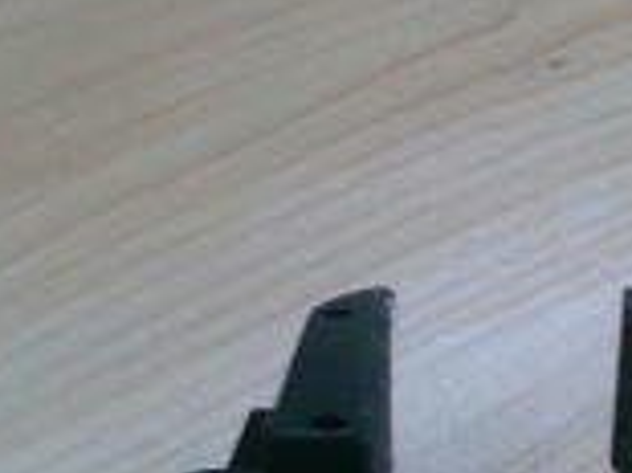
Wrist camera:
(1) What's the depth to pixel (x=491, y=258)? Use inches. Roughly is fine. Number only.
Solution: 7
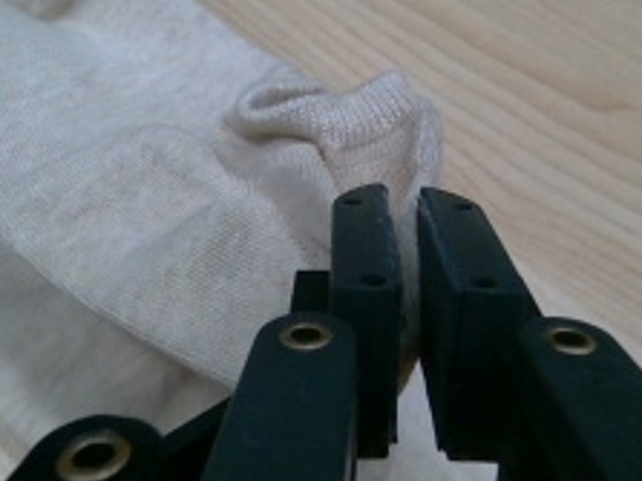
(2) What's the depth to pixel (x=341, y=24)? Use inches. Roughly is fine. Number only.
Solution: 9
